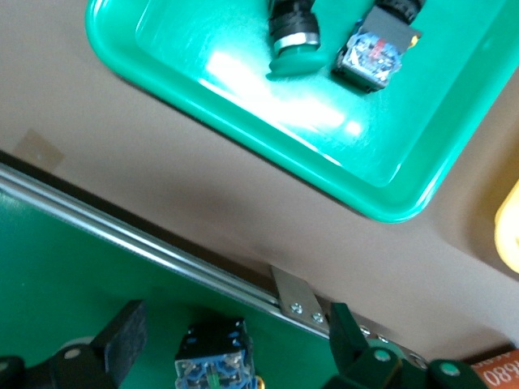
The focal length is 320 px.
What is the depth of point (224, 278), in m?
0.187
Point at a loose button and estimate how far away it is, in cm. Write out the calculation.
Pixel: (212, 361)
Opposite edges: (177, 353), (252, 353)
Apparent size = 252 - 177 = 75 px
Actual size ~ 3.8 cm
Distance from the camera = focal length * actual size / apparent size = 320 * 3.8 / 75 = 16.2 cm
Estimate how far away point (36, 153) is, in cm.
22.2
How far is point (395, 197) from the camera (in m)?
0.228
